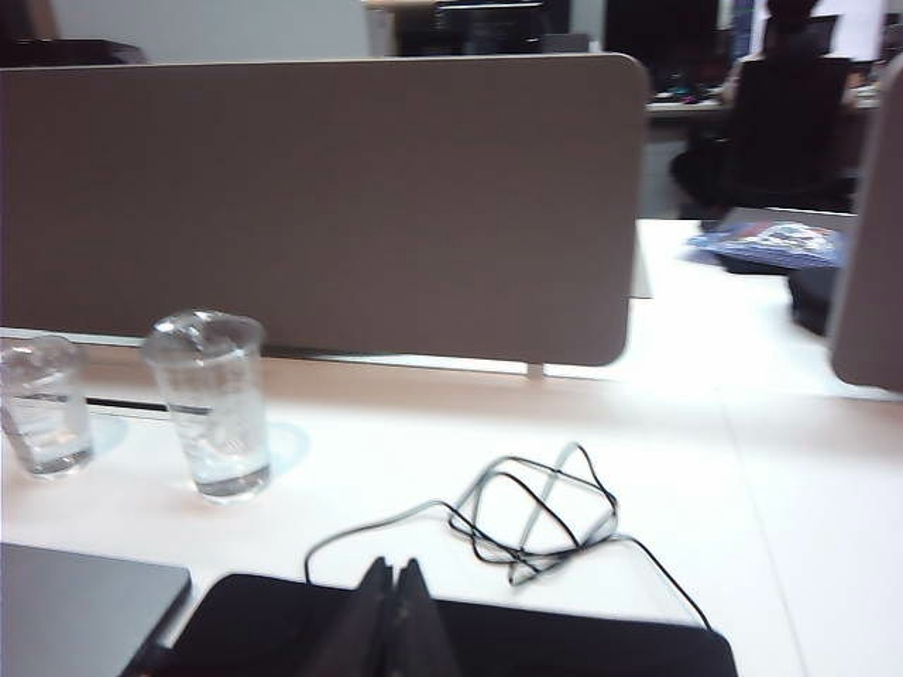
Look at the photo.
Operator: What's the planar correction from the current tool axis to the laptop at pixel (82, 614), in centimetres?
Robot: 25.0 centimetres left, 30.5 centimetres down
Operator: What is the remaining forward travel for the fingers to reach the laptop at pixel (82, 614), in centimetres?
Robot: approximately 20.4 centimetres
